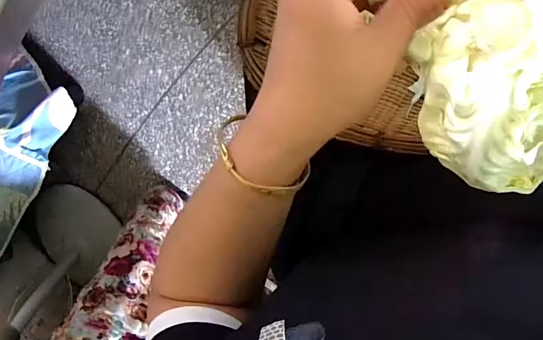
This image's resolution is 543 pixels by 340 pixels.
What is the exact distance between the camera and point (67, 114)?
2.658ft

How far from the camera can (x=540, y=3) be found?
15.6 centimetres

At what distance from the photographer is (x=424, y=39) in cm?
18.8

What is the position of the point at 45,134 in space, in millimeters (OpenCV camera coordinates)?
(-473, -60, 756)

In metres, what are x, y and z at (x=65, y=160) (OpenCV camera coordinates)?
(-0.595, -0.013, 1.076)

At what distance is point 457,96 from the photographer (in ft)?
0.579

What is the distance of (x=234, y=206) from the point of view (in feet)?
0.850

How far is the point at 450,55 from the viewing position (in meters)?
0.180

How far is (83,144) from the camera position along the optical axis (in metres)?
1.034

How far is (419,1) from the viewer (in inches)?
7.30

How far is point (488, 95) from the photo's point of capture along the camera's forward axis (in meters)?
0.165
